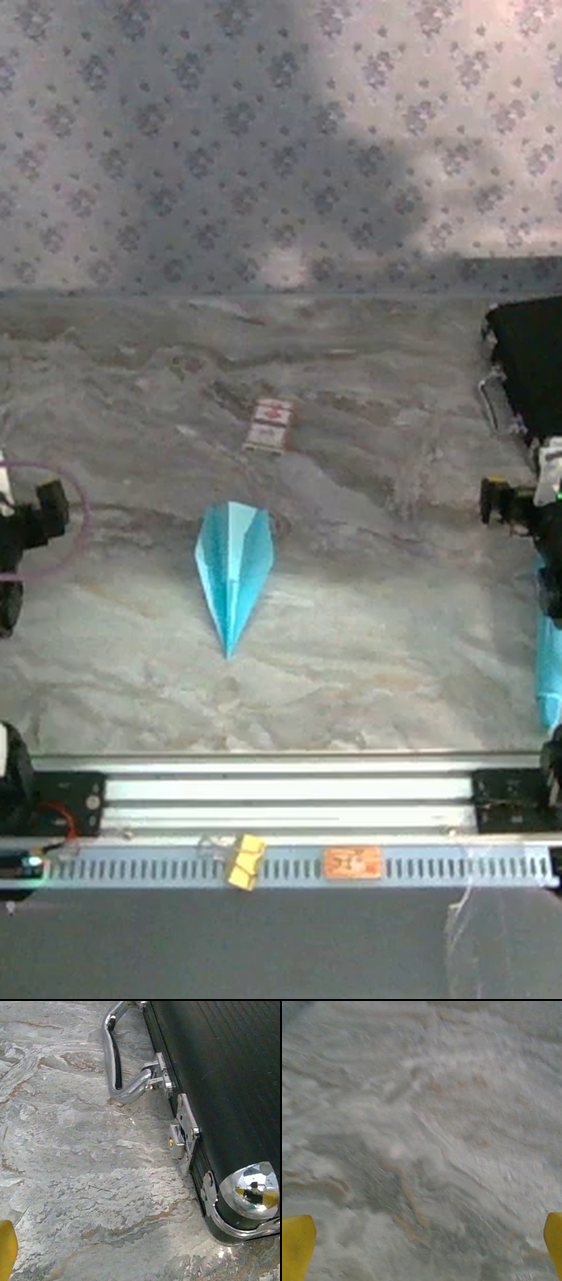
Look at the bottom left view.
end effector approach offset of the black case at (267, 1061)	6.4cm
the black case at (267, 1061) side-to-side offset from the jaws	5.4cm right
